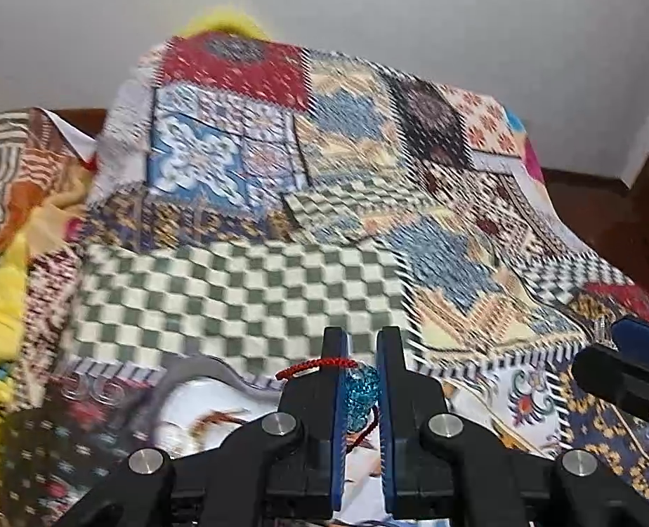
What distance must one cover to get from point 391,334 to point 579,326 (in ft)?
1.031

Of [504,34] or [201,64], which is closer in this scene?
[201,64]

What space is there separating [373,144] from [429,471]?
60.0cm

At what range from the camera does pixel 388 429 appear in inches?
3.25

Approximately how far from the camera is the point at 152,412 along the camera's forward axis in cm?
22.3

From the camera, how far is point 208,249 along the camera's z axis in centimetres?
33.5

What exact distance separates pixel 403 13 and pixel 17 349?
143.0cm

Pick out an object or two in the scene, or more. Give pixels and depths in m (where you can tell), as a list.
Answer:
- red cord bracelet (363, 399)
- patchwork quilt (258, 292): 0.318 m

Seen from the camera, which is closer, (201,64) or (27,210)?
(201,64)

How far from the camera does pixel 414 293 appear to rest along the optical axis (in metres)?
0.327

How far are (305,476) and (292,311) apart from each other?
0.769ft

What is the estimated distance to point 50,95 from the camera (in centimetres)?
121.8

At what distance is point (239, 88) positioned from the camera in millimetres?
591

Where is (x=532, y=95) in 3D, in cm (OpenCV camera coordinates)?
(87.0, -70.2, 156.8)

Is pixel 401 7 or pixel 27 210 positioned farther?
pixel 401 7

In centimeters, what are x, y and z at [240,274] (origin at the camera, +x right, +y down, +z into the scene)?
(-6.4, 0.8, 32.8)

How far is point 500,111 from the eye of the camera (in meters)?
0.785

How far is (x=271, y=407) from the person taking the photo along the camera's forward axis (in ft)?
0.836
